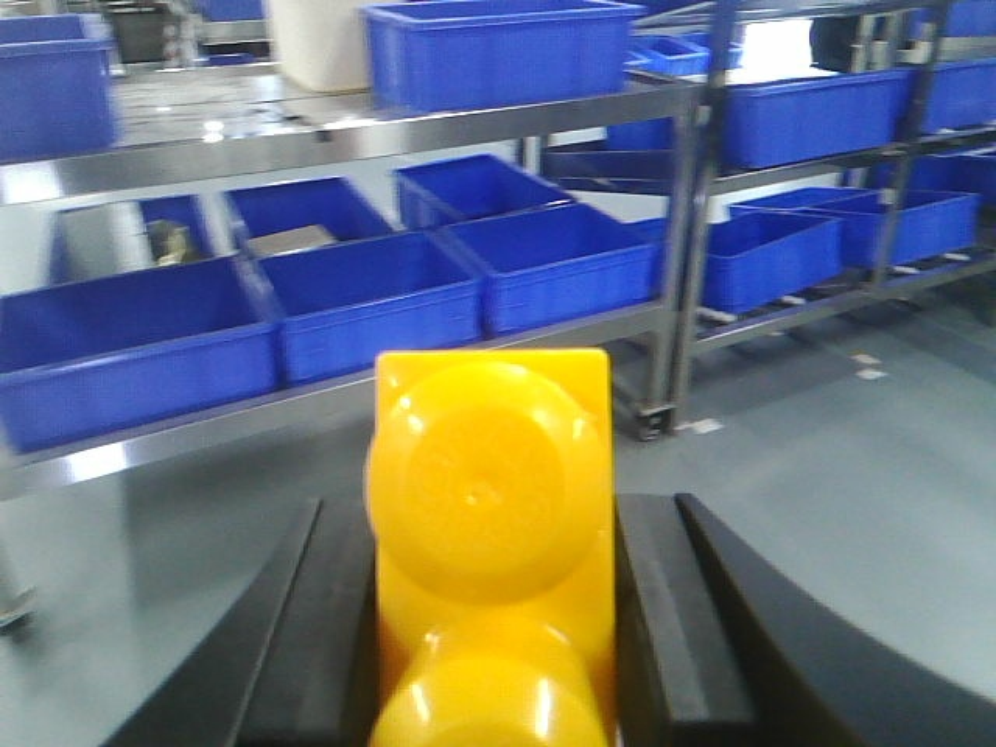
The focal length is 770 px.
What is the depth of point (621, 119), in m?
1.506
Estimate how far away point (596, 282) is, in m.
1.725
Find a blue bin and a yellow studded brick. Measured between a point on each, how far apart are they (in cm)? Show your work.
Blue bin: pixel (498, 52), depth ≈ 137.8 cm
Yellow studded brick: pixel (490, 515), depth ≈ 8.9 cm
Difference in the image plane ≈ 55.1 cm
Depth difference = 137.8 - 8.9 = 128.9 cm
Straight-line distance = sqrt(difference in the image plane^2 + depth difference^2) = sqrt(55.1^2 + 128.9^2) = 140.2 cm
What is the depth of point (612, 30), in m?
1.461
